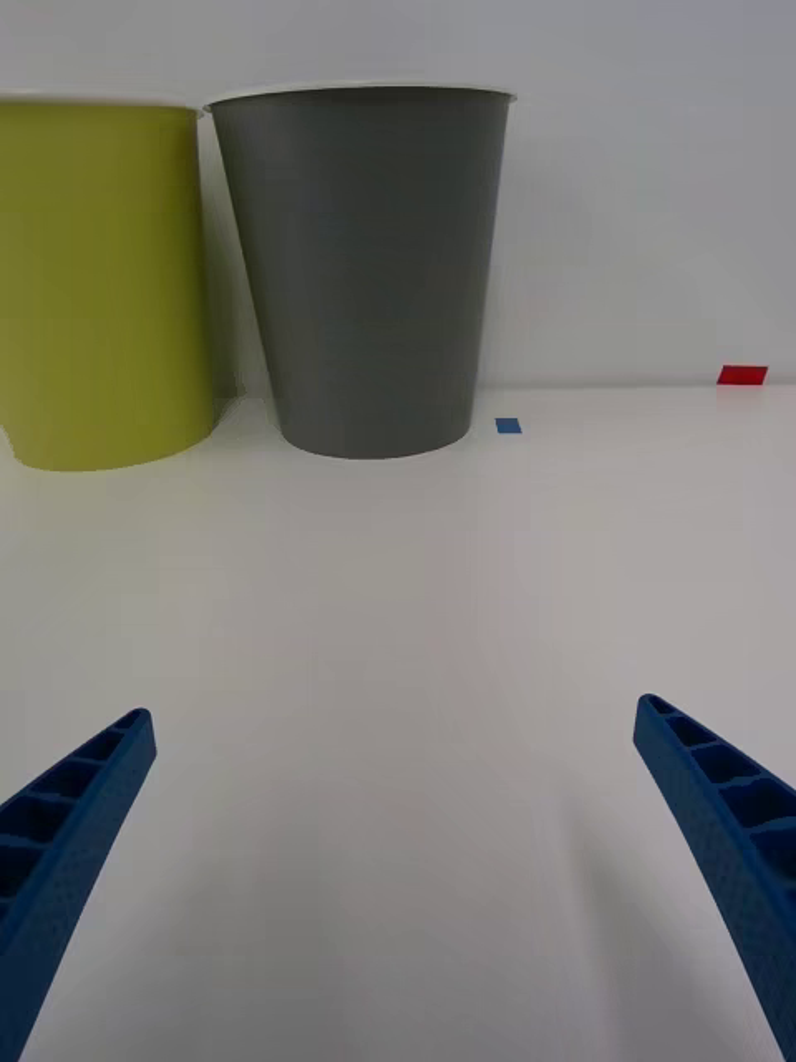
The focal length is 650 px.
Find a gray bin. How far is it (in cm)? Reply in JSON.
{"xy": [365, 253], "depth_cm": 40.1}
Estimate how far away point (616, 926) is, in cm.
17.7
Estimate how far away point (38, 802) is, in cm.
11.7
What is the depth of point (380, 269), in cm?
40.7
